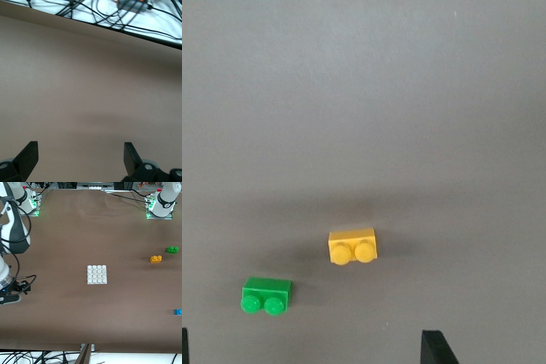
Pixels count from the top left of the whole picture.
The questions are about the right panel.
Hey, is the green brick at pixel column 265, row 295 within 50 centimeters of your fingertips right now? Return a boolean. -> true
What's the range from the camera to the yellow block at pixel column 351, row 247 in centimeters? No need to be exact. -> 52
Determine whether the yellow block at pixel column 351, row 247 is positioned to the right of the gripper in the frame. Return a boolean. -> true
